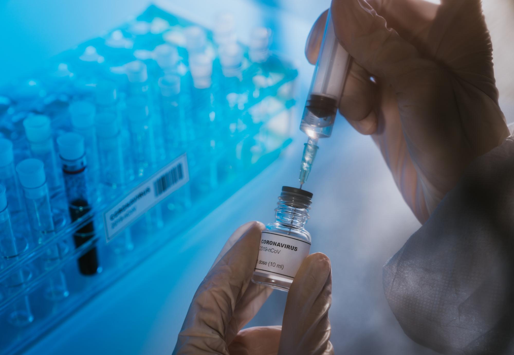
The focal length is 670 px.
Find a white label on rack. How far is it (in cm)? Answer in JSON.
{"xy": [145, 196], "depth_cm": 43.2}
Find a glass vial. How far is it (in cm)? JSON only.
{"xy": [78, 196], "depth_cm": 40.7}
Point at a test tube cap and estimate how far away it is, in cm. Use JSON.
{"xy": [201, 70], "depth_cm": 46.5}
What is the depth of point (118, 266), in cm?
43.9
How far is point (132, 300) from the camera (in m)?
0.426
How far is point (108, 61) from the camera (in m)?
0.497
